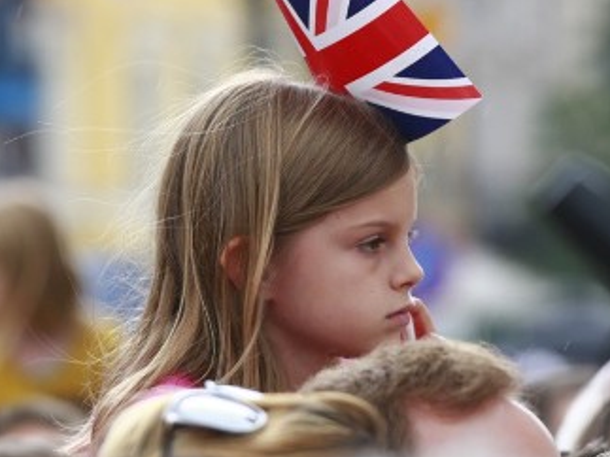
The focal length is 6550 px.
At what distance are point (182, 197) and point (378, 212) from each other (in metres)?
0.26

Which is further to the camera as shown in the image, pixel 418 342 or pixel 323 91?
pixel 323 91

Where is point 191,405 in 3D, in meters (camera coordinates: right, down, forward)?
(-0.09, 0.15, 5.39)

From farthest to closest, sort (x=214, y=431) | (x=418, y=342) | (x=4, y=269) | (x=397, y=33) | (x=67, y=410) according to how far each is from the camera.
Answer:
1. (x=4, y=269)
2. (x=67, y=410)
3. (x=397, y=33)
4. (x=418, y=342)
5. (x=214, y=431)

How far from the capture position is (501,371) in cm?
665

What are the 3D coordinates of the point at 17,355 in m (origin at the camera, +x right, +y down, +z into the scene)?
(-0.67, 0.30, 15.21)

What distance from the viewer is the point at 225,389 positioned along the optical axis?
18.5ft

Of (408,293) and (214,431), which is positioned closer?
(214,431)

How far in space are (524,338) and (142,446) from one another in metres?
66.2

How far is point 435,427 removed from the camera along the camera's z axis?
20.8 ft

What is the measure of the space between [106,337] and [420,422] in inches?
291

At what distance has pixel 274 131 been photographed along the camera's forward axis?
7816mm

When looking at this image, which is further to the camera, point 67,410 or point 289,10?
point 67,410

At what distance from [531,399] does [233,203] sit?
337cm

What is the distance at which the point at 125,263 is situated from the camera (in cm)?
958

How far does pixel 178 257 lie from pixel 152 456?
262 centimetres

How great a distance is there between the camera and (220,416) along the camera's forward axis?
17.6 ft

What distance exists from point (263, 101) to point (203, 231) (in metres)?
0.17

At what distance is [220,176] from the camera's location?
25.8 ft

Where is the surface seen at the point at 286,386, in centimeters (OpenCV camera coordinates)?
(-2, 19, 775)

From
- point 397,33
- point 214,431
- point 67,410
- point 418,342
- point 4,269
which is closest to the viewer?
point 214,431

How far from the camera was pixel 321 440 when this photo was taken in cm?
539

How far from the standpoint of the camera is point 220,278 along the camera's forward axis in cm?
782
